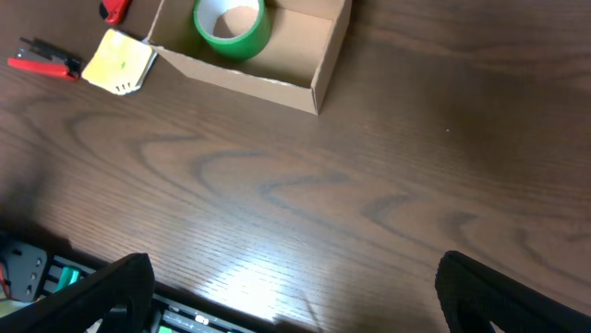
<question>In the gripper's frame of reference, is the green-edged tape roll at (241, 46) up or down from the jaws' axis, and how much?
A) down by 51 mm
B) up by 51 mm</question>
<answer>B</answer>
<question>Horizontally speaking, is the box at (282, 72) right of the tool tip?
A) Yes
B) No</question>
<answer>B</answer>
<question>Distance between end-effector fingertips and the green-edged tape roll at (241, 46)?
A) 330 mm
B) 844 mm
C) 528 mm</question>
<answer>A</answer>
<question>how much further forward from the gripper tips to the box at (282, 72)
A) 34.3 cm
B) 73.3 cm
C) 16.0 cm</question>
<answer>A</answer>
